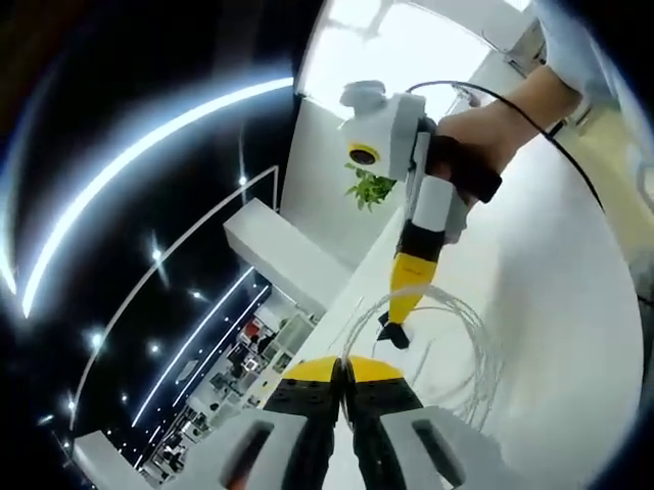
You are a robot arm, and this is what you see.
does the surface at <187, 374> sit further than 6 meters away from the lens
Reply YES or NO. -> NO
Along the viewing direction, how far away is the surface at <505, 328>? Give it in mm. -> approximately 111 millimeters
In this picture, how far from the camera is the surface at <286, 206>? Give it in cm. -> approximately 350.4 centimeters
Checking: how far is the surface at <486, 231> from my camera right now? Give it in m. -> approximately 0.213 meters
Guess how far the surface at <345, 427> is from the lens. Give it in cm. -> approximately 18.2 centimeters
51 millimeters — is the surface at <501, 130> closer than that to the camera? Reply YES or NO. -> NO
